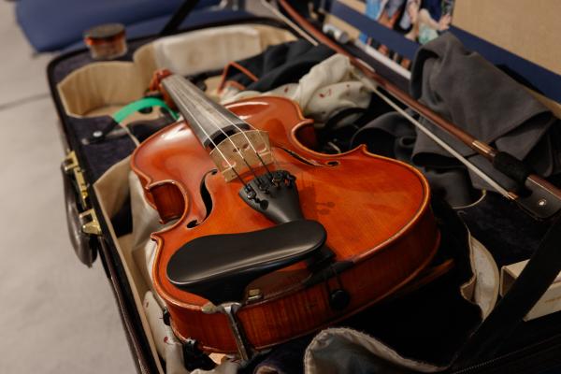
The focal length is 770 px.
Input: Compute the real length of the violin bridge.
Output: My estimate is 5.1cm.
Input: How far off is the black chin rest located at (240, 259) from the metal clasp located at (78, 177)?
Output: My estimate is 31.7cm.
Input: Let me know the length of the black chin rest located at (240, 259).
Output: 11.6cm.
